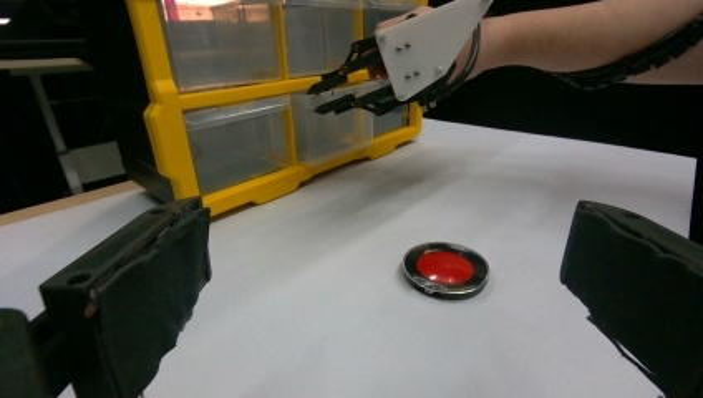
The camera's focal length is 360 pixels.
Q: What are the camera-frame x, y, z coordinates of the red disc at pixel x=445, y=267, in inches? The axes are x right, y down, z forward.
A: 2.6, 1.9, 10.2
